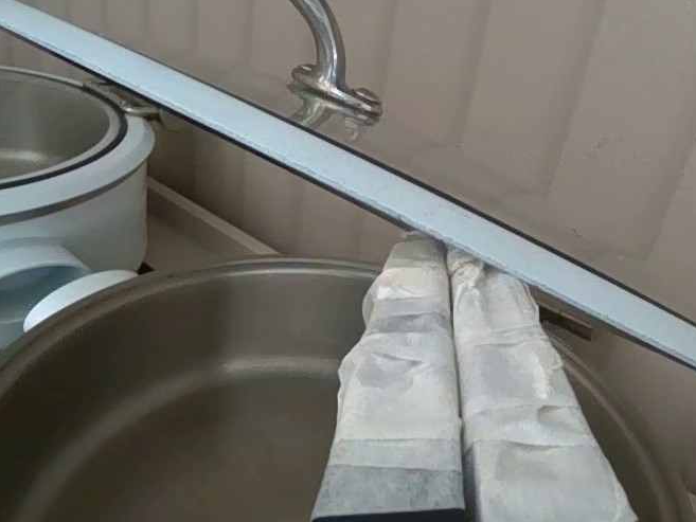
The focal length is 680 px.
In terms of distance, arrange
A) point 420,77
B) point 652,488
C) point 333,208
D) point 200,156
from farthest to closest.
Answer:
point 200,156 → point 333,208 → point 420,77 → point 652,488

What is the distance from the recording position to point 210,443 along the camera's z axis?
40.1 centimetres

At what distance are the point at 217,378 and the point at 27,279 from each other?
0.136 meters

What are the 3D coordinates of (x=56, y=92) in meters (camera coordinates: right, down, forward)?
(-0.265, -0.153, 0.636)

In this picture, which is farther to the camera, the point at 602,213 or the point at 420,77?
the point at 420,77

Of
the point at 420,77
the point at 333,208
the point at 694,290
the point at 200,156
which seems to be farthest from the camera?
the point at 200,156

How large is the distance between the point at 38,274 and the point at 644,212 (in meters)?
0.379

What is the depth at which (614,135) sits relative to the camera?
0.396 m

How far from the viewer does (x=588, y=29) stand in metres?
0.390

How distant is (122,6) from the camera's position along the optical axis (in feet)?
2.297

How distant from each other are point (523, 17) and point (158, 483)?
13.70 inches

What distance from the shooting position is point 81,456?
0.365m

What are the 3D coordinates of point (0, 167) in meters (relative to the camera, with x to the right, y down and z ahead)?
(-0.321, -0.086, 0.647)

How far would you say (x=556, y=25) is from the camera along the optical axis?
0.403m

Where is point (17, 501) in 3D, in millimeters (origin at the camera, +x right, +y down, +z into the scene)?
(-156, 114, 324)

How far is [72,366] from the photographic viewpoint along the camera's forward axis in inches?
14.10

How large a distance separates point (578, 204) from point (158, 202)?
42.5cm

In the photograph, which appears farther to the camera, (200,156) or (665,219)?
(200,156)

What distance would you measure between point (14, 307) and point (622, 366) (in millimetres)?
388

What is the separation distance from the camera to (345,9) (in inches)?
19.98

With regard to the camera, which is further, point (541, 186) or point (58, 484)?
point (541, 186)

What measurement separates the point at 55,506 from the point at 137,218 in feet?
0.888

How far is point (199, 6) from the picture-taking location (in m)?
0.620
